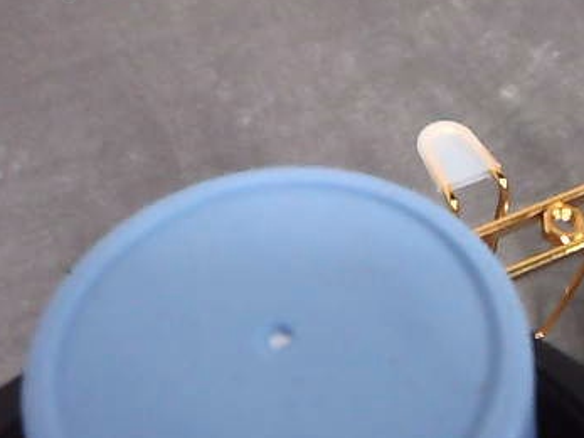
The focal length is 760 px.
<question>How far off is point (335,144) from whoever took this picture? No need to be exact.</question>
<answer>443 mm</answer>
<question>depth of point (233,324)
No need to be exact.</question>
<answer>93 mm</answer>
<question>Can you tell how far point (281,248) is from the camera? No need to be exact.</question>
<answer>99 mm</answer>
<question>I want to know how far point (47,337) is from the camera. No need to be exact.</question>
<answer>94 mm</answer>
<question>From point (233,324), how far is point (313,85)? No need to be exact.</question>
<answer>393 mm</answer>
<question>How far is point (281,248) away from point (47,337)? No need to be exact.</question>
<answer>31 mm</answer>
